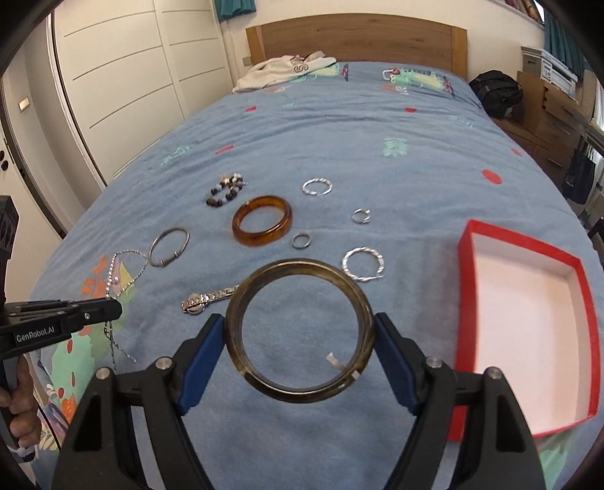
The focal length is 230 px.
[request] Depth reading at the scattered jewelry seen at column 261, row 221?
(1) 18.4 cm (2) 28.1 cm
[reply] (2) 28.1 cm
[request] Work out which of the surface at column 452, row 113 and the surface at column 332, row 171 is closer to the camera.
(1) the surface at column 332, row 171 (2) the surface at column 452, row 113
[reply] (1) the surface at column 332, row 171
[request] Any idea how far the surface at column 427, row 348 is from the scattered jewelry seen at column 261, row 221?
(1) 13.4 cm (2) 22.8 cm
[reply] (2) 22.8 cm
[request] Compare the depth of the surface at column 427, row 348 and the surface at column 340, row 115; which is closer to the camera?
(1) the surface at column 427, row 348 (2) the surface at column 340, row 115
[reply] (1) the surface at column 427, row 348
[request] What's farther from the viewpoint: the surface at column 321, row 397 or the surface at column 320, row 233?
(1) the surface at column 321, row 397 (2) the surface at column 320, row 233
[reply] (2) the surface at column 320, row 233
